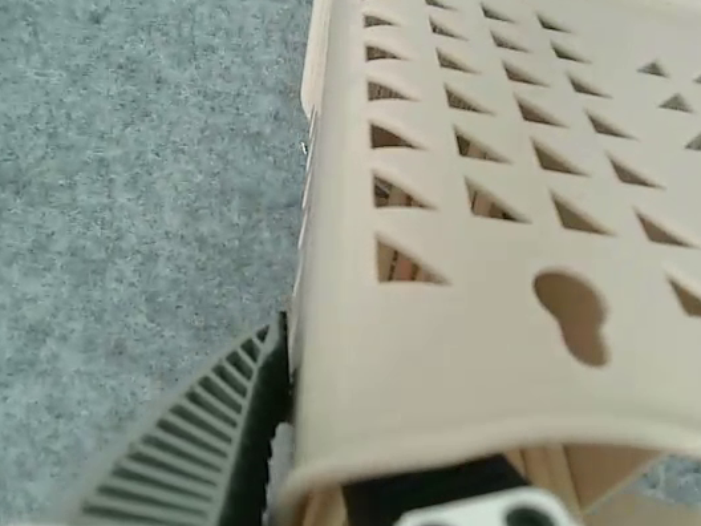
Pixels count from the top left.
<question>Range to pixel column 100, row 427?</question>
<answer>21.9 cm</answer>
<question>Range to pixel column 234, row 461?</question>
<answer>8.9 cm</answer>
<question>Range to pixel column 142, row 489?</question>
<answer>8.3 cm</answer>
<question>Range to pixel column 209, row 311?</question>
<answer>22.4 cm</answer>
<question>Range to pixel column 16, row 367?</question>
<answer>21.5 cm</answer>
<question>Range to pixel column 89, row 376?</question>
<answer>21.8 cm</answer>
